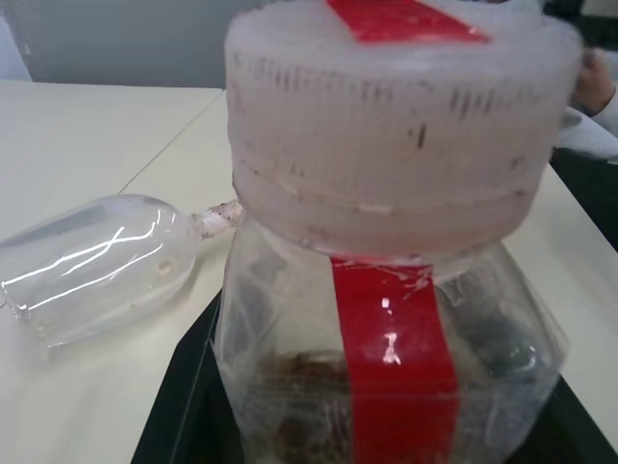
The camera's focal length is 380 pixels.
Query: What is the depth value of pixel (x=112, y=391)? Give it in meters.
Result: 0.184
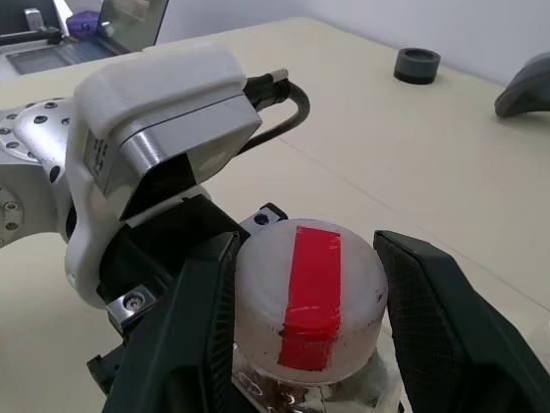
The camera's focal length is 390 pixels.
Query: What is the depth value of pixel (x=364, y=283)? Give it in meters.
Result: 0.089
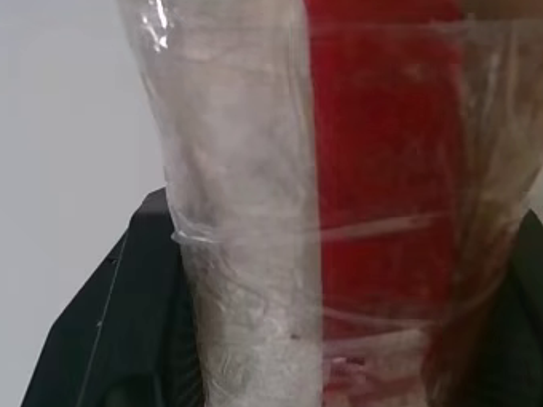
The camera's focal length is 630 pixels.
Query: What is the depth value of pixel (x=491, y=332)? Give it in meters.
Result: 0.071
